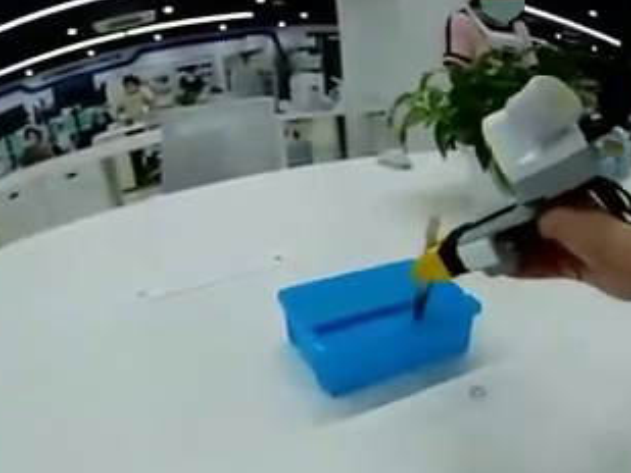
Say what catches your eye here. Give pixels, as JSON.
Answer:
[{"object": "container", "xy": [376, 327]}]

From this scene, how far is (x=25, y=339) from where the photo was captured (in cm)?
48.4

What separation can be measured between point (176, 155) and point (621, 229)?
1.488m

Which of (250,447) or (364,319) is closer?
(250,447)

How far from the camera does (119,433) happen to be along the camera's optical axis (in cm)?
32.3

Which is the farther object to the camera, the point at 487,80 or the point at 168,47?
the point at 168,47

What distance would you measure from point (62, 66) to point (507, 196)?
531.8cm

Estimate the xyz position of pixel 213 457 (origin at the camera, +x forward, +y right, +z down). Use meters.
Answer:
(0.297, -0.080, 0.171)

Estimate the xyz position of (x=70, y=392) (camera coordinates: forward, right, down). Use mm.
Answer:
(378, -258, 152)

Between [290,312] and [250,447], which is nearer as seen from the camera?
[250,447]

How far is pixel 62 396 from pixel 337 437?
29.1 centimetres

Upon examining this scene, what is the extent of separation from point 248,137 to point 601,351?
1.387 metres

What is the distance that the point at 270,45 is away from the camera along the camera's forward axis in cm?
522.7

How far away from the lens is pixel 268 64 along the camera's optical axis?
528.1 cm

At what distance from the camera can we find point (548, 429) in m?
0.298

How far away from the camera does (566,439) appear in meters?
0.284

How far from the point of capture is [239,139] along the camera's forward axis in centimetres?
156.0

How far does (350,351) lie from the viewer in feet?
1.115
